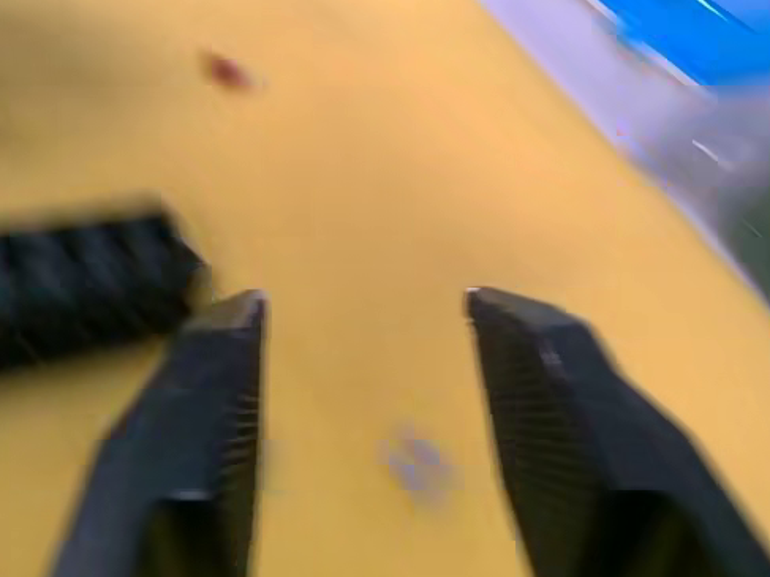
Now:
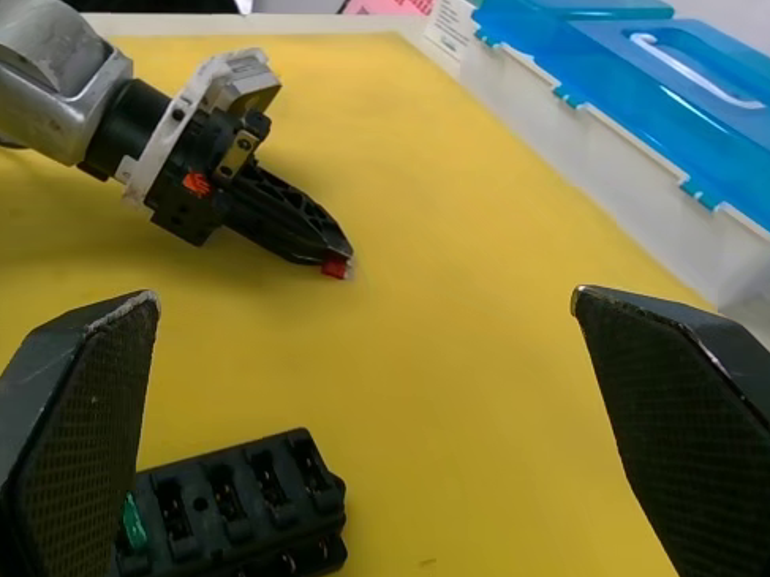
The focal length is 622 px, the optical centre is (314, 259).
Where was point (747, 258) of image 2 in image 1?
[661, 100]
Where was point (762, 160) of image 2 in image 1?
[690, 2]
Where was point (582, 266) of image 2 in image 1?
[497, 103]
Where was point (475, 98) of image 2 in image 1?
out of view
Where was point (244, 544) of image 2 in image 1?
[88, 300]
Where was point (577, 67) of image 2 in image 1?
out of view
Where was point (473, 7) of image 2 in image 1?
out of view
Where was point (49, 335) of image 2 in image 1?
on the gripper
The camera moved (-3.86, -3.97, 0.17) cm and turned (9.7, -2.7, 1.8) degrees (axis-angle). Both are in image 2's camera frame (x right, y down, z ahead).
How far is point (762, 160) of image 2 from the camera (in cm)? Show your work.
Same point in image 1: (690, 2)
Lens distortion: too large to triangulate
Depth by eye ~ 39.6 cm
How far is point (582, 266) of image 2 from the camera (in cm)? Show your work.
Same point in image 1: (497, 103)
Lens distortion: small
Without the rotation = (497, 103) rotated by (-9.7, 2.7, -1.8) degrees = (520, 204)
Parallax in x = 520 - 582 = -62 px
Pixels from centre = 520 - 314 = 206 px
Depth = (focal length * move right - pixels from centre * move ahead) / parallax = (622 * (-3.86) - 206 * 0.17) / (-62) = (-2400.92 - 35.02) / (-62) = -2435.94 / (-62) = 39.3 cm
